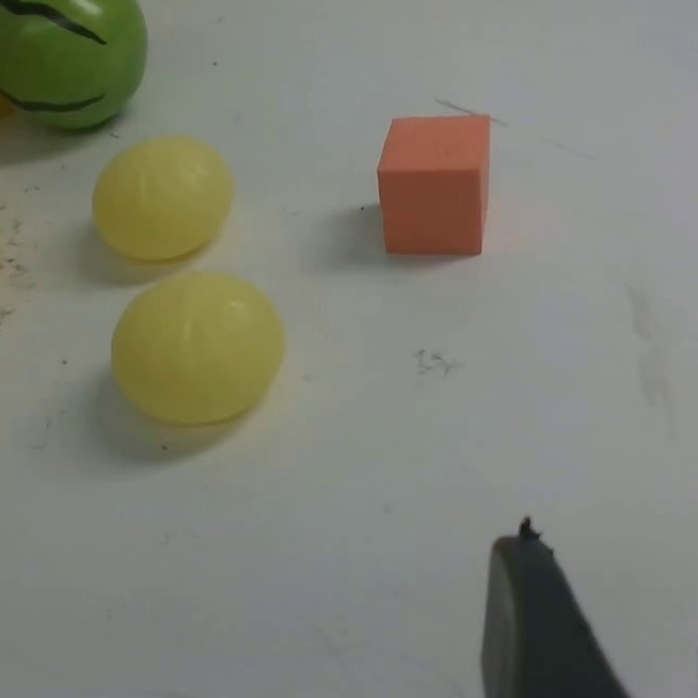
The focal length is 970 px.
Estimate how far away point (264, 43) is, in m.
0.482
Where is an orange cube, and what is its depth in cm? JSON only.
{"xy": [434, 160], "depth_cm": 32.0}
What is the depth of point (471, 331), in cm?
31.1
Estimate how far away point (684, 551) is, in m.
0.242
